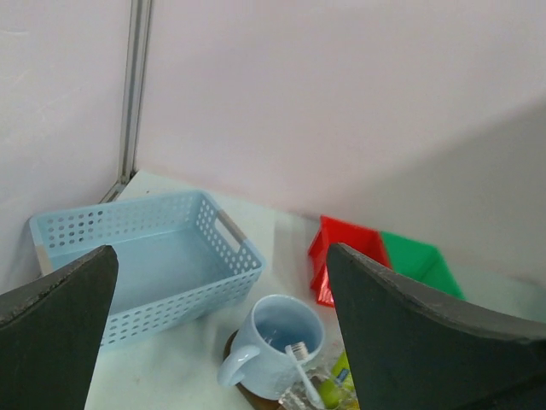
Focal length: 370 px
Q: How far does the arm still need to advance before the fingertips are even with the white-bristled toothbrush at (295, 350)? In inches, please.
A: 1.4 in
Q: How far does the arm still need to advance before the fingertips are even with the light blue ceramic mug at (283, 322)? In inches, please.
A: 4.5 in
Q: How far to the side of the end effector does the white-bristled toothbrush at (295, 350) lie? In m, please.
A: right 0.068 m
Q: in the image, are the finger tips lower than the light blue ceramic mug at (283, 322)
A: no
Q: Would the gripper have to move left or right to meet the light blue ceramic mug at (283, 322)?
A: right
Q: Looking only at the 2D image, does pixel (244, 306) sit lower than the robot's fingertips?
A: yes
